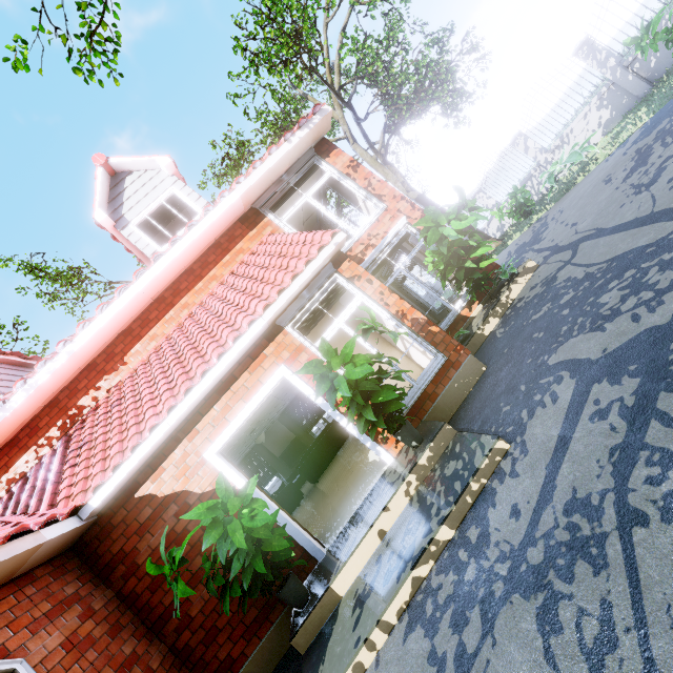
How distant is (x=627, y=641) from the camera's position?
145cm

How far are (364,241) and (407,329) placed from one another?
352cm

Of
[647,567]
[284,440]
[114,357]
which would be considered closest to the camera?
[647,567]

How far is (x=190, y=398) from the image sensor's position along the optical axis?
192 inches

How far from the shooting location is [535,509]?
2432 mm

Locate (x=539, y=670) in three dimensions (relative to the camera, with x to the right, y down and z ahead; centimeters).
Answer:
(101, 165, 167)

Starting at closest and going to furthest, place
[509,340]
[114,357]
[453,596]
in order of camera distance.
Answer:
[453,596], [509,340], [114,357]

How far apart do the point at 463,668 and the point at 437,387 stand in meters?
3.66

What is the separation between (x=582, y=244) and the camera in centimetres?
573

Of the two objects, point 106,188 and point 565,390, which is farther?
point 106,188

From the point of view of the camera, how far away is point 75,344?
6691mm

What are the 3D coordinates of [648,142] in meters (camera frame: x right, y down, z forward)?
(6.13, -3.81, 6.61)

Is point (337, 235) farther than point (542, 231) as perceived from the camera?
No

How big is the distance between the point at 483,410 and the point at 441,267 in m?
3.88

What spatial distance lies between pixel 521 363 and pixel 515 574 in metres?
2.87

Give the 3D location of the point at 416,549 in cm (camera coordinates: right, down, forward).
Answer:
(75, 198, 313)

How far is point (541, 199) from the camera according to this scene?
45.4ft

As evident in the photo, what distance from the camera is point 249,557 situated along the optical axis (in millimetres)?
3686

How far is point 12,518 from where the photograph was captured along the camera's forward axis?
16.3 feet

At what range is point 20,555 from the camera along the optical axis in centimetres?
352

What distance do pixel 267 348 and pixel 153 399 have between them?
6.69 ft

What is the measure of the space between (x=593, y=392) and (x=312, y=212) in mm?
10380

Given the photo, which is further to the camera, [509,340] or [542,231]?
[542,231]
